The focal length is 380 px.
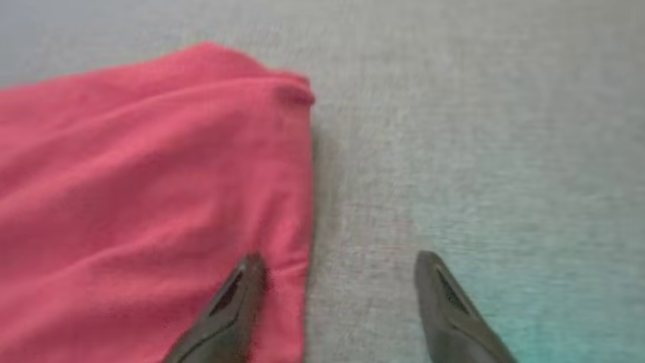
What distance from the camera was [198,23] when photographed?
21.7 cm

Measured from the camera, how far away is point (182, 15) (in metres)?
0.229

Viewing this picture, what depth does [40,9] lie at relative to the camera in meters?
0.280

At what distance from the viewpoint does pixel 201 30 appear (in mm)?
210

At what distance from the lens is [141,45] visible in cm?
21.0
